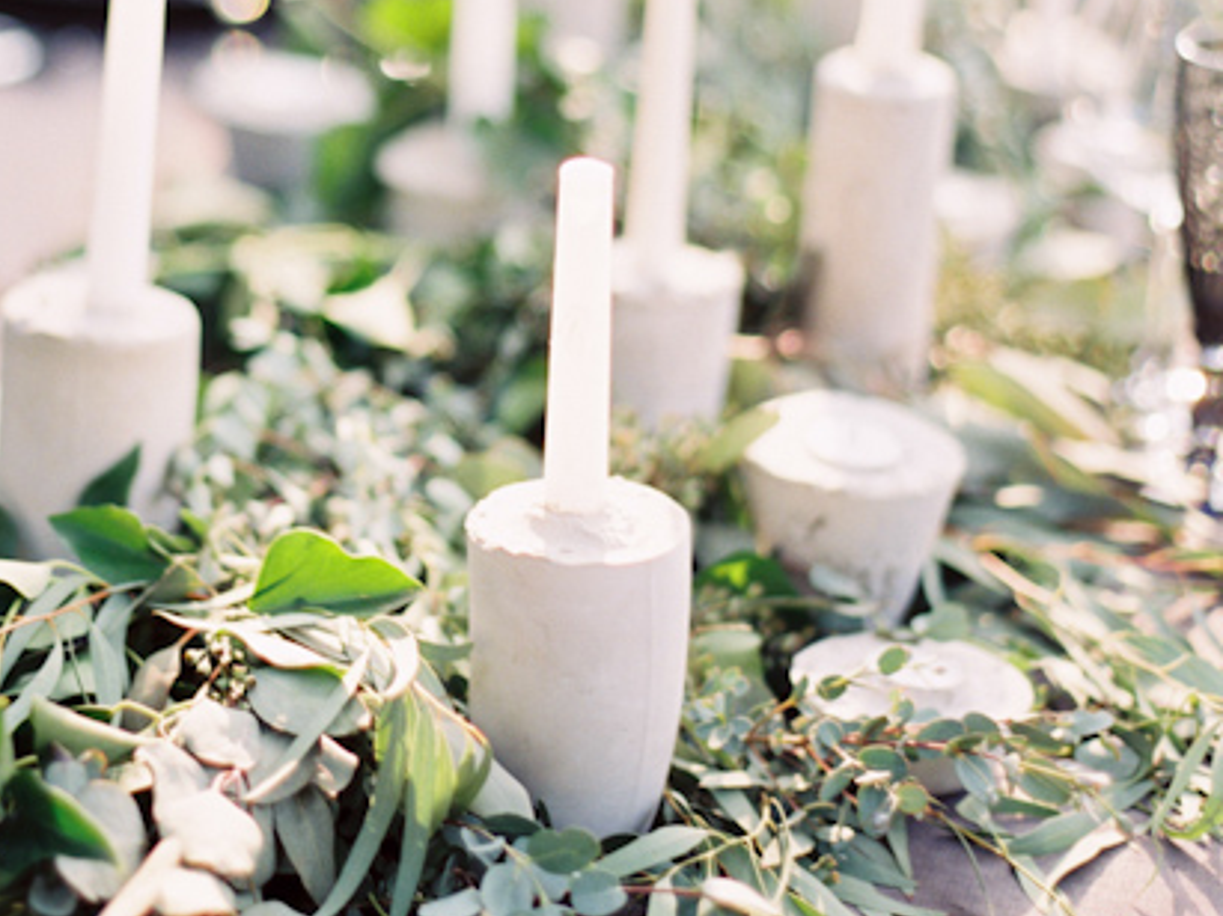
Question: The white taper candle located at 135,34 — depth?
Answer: 49.4 in

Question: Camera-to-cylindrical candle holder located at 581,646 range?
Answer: 44.9 in

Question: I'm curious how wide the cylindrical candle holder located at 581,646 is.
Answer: 2.8 in

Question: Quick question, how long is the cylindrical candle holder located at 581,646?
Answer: 4.7 in

